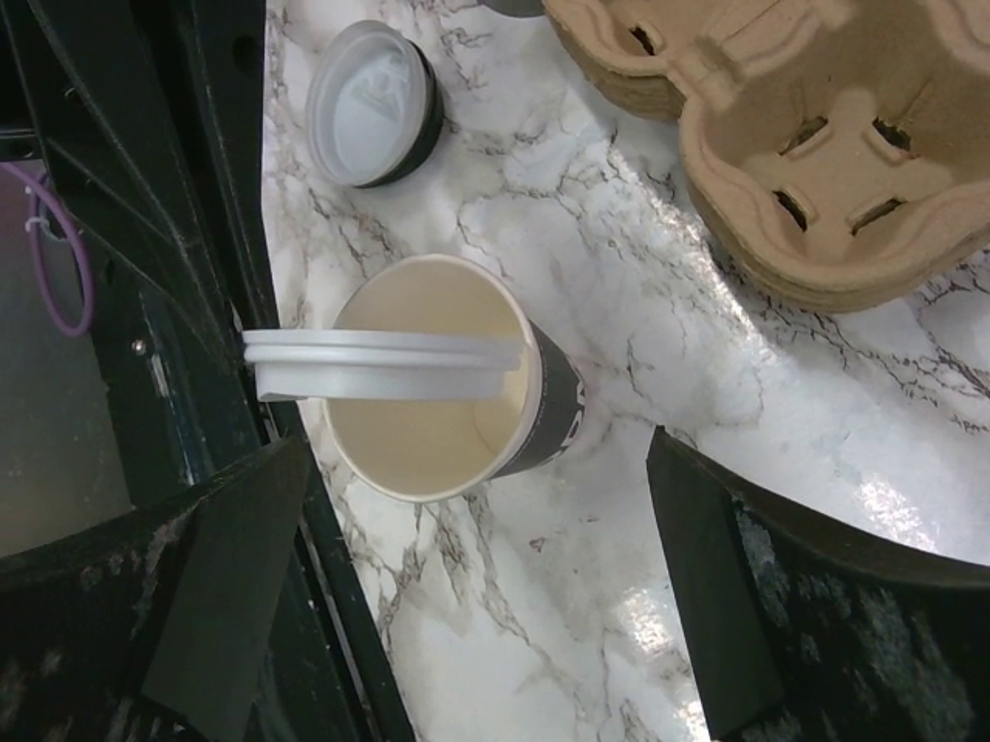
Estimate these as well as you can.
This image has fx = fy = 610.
tool tip to the cup at (421,452):
109 mm
the round white plastic lid at (365,104) depth along approach from fingertips:
276 mm
sideways alignment to the round white plastic lid at (365,104):
left 72 mm
